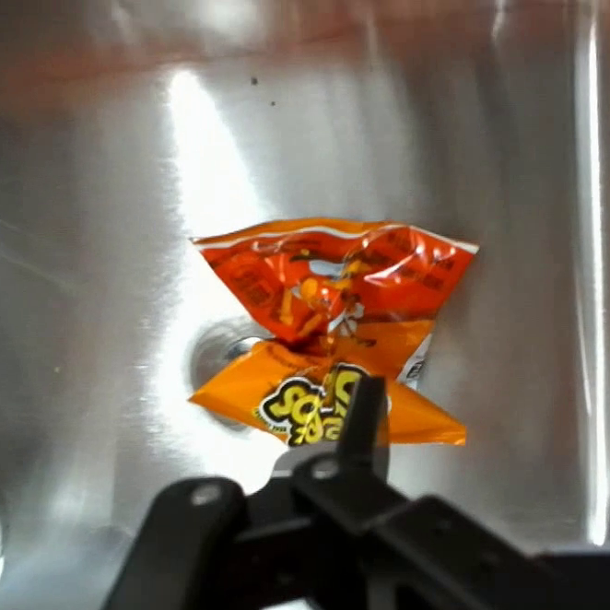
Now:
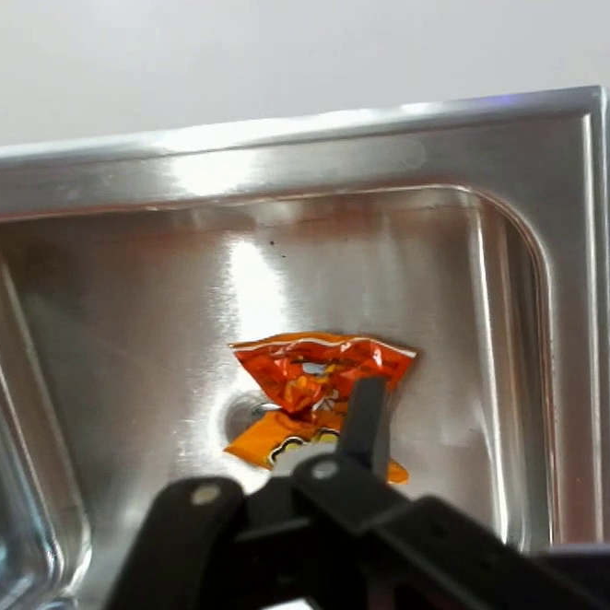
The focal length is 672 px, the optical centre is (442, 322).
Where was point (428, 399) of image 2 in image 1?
[494, 319]
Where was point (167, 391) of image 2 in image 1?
[102, 323]
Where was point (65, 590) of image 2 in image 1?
out of view
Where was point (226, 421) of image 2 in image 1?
[192, 365]
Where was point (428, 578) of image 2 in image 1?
on the gripper
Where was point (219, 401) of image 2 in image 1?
[181, 336]
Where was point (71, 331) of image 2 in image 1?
out of view
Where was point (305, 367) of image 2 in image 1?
[313, 266]
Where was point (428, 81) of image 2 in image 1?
out of view
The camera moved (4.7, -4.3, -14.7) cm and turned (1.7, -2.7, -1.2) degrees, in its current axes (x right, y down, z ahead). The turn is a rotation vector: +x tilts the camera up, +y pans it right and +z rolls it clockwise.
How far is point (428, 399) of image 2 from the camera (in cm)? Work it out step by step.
Same point in image 1: (494, 319)
Lens distortion: small
Corrected for the turn = (494, 319) rotated by (-1.7, 2.7, 1.2) degrees = (526, 340)
Shift in x = 526 − 428 = 98 px
Pixels from centre = 526 − 442 = 84 px
Depth = (focal length × move right − pixels from centre × move ahead) ÷ shift = (672 × 4.7 − 84 × (-14.7)) ÷ 98 = (3158.4 − (-1234.8)) ÷ 98 = 4393.2 ÷ 98 = 44.8 cm
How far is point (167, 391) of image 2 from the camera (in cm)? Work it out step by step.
Same point in image 1: (102, 323)
Lens distortion: small
Corrected for the turn = (102, 323) rotated by (-1.7, 2.7, 1.2) degrees = (141, 336)
Shift in y = 336 − 391 = -55 px
Pixels from centre = 336 − 322 = 14 px
Depth = (focal length × move down − pixels from centre × move ahead) ÷ shift = (672 × (-4.3) − 14 × (-14.7)) ÷ (-55) = (-2889.6 − (-205.8)) ÷ (-55) = -2683.8 ÷ (-55) = 48.8 cm
